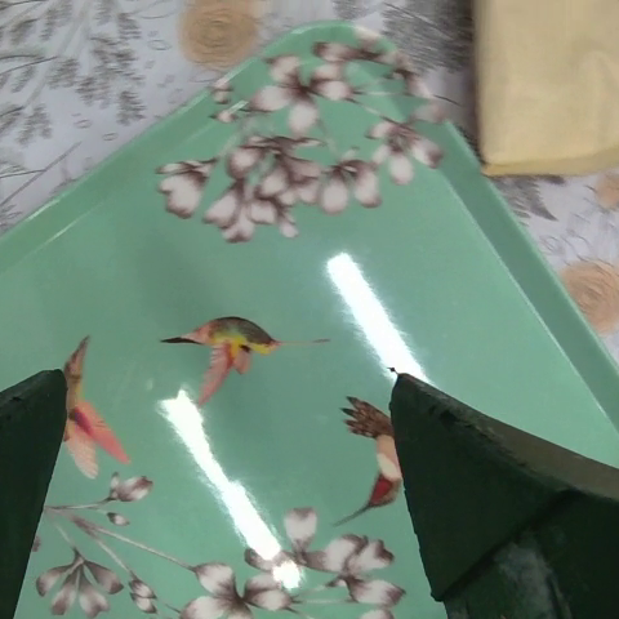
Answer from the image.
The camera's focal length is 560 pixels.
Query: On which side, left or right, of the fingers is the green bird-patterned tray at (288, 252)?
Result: right
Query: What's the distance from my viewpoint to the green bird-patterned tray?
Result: 11.1 inches
